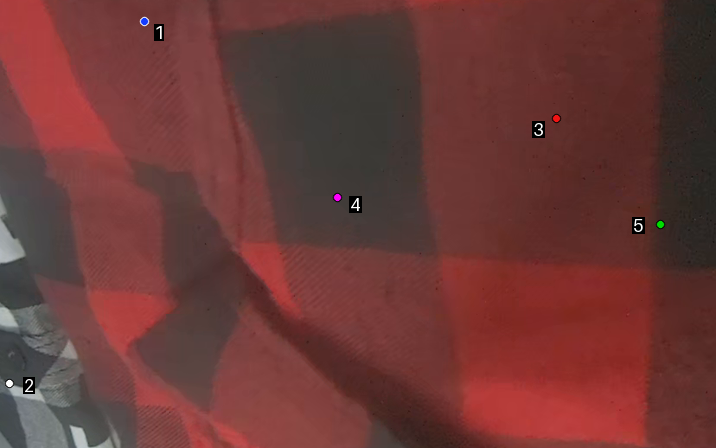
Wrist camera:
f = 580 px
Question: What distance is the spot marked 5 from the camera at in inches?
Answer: 3.8

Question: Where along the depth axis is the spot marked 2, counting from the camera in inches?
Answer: 10.7

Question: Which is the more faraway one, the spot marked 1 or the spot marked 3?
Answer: spot marked 1

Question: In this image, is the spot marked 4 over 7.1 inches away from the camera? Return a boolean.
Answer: False

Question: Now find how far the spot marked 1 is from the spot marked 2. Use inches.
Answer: 7.6

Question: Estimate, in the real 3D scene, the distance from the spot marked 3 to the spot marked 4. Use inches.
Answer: 1.9

